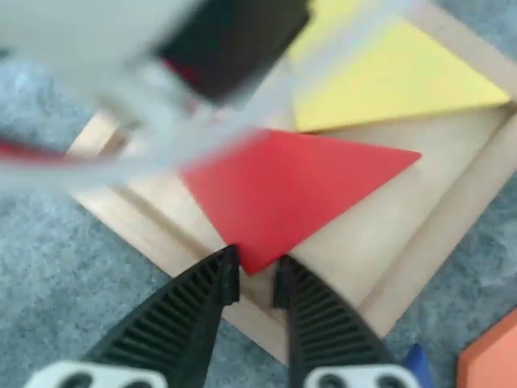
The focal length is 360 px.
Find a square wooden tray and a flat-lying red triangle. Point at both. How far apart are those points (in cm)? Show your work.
Square wooden tray: pixel (380, 252), depth ≈ 12.3 cm
Flat-lying red triangle: pixel (275, 187), depth ≈ 11.8 cm
Offset in the image plane ≈ 4.1 cm
Depth offset = 12.3 - 11.8 = 0.5 cm
Straight-line distance = √(offset in the image plane² + depth offset²) = √(4.1² + 0.5²) = 4.1 cm
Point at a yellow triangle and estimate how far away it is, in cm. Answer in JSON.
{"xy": [405, 76], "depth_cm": 11.4}
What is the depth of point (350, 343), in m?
0.083
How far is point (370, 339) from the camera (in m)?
0.084
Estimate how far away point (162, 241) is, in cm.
12.5
